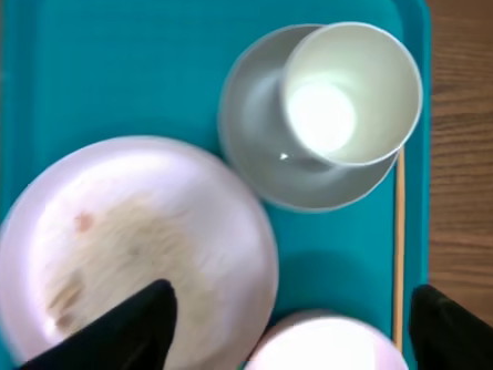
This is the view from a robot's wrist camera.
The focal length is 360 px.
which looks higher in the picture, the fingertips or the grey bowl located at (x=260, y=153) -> The grey bowl located at (x=260, y=153).
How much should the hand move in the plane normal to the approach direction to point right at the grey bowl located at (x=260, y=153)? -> Left by 25 mm; down by 33 mm.
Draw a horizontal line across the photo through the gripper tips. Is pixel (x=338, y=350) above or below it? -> Below.
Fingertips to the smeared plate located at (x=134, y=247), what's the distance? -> Approx. 199 mm.
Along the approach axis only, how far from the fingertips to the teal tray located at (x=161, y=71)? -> Approx. 201 mm.
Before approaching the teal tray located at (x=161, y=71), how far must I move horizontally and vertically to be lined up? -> Left by 99 mm; up by 22 mm.
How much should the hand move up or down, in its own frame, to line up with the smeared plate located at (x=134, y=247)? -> Down by 90 mm.
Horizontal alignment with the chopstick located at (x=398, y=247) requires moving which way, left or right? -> Right.
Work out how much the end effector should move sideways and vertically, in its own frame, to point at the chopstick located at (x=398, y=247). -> Right by 82 mm; down by 107 mm.
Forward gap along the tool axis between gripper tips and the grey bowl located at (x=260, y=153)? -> Approx. 173 mm.
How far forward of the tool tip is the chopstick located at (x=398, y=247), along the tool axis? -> Approx. 159 mm.
